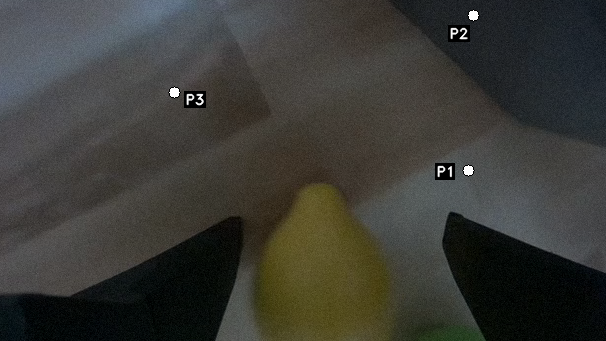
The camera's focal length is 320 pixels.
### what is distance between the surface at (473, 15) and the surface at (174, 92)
Somewhere around 9.3 centimetres.

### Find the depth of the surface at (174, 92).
Maybe 9.4 centimetres.

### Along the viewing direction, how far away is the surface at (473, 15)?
Around 9.6 centimetres.

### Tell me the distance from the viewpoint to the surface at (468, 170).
The surface at (468, 170) sits about 12.3 centimetres away.

